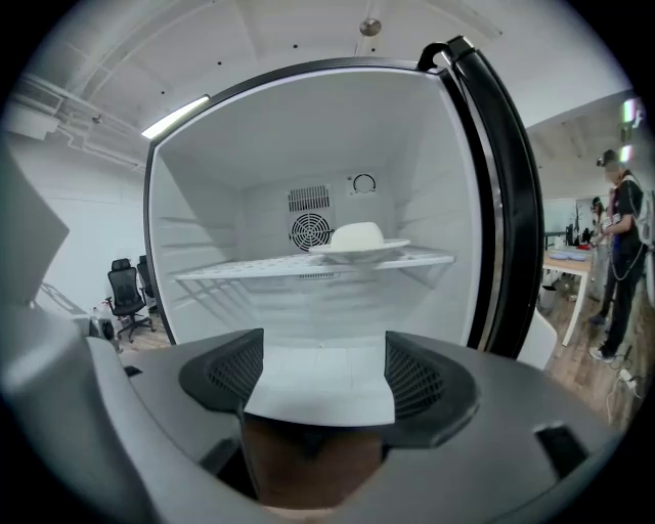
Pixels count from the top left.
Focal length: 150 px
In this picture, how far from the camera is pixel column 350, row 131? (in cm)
19
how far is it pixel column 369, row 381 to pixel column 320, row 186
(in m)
0.38
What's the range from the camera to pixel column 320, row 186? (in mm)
311
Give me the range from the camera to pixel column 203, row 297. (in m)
0.22
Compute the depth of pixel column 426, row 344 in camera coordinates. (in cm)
6
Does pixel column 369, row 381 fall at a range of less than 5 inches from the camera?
No.
